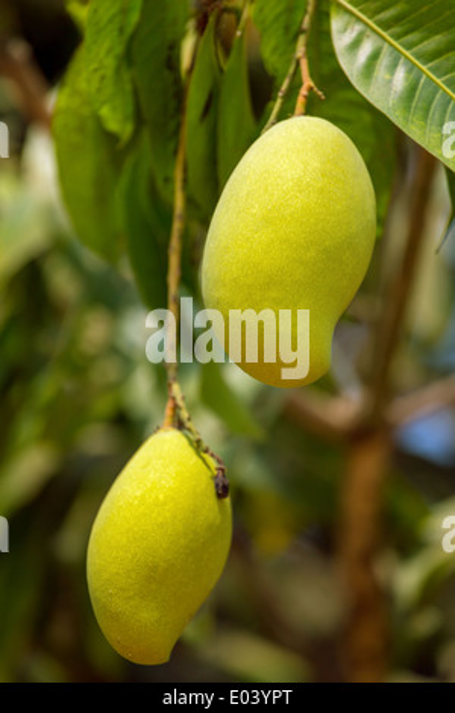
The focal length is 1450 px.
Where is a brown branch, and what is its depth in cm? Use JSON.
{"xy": [375, 461], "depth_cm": 119.2}
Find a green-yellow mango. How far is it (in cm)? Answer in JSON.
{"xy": [290, 241], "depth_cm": 58.7}
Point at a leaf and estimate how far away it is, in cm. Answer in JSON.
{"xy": [87, 164], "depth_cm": 85.2}
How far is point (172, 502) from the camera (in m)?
0.616
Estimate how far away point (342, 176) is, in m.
0.601
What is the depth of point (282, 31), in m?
0.689
